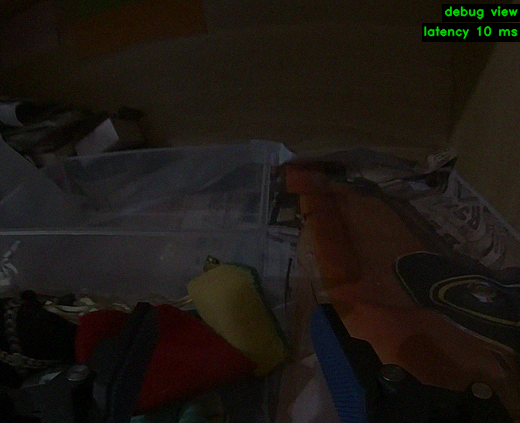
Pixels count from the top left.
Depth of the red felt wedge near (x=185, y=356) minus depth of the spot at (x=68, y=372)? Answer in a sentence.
Along the optical axis, the red felt wedge near (x=185, y=356) lies beyond the spot at (x=68, y=372) by 2.8 in.
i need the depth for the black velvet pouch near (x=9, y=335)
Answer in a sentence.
The range from the camera to the black velvet pouch near (x=9, y=335) is 4.9 in.
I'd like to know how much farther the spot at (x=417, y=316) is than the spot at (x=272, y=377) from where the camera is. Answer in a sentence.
Along the optical axis, the spot at (x=417, y=316) is offset behind the spot at (x=272, y=377) by 1.2 in.
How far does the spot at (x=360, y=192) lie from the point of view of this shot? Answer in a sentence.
The distance from the camera to the spot at (x=360, y=192) comes out to 15.2 in.
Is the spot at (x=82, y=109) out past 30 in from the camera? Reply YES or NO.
NO
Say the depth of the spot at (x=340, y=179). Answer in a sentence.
The range from the camera to the spot at (x=340, y=179) is 16.7 in.
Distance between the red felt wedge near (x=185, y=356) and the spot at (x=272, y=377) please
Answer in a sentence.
In the real scene, the red felt wedge near (x=185, y=356) and the spot at (x=272, y=377) are separated by 2.5 in, point to point.
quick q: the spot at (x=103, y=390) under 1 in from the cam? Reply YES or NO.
NO
